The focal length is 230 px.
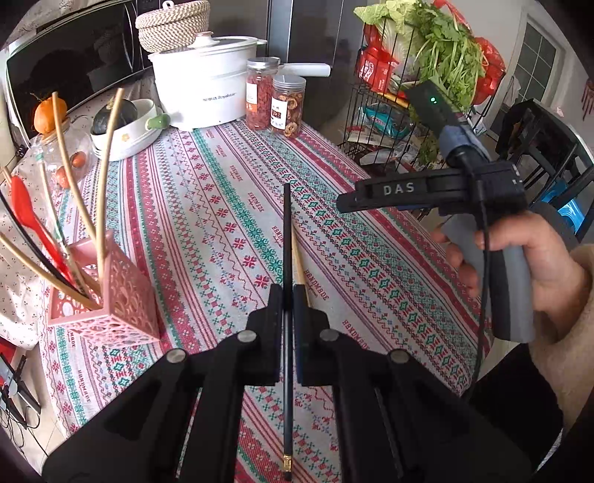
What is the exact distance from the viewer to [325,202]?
0.322 metres

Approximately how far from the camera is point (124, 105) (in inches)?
12.16

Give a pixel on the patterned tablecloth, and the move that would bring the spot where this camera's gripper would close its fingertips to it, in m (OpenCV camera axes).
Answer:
[208, 208], offset (-0.108, -0.070, 0.171)

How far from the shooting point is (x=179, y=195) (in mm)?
313

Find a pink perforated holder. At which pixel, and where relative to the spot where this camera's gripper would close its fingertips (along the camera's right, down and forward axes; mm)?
(111, 301), offset (-126, 14, -7)

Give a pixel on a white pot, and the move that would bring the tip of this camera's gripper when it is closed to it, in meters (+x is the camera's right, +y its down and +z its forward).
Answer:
[206, 89], offset (-0.147, -0.300, 0.209)

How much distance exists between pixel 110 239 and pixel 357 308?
0.248m

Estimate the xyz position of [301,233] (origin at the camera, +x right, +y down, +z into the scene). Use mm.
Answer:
(19, -1, 287)

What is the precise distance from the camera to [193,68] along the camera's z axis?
0.972 feet

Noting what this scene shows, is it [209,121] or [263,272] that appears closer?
[263,272]

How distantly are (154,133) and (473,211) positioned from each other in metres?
0.501

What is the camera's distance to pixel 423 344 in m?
0.197

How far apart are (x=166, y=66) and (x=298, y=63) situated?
32.8 centimetres

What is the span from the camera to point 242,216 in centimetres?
29.7

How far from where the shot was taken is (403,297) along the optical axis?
233 mm

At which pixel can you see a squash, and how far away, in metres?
(127,113), 0.312 metres

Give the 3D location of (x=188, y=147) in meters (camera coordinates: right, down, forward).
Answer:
(-0.186, -0.163, 0.383)

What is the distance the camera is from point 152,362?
17.6 centimetres

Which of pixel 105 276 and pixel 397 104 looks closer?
pixel 105 276

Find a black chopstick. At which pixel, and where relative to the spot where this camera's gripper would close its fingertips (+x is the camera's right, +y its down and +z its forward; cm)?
(286, 237), offset (0.0, -3.2, 1.8)

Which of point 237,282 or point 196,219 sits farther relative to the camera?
point 196,219

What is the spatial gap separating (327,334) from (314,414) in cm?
15.5
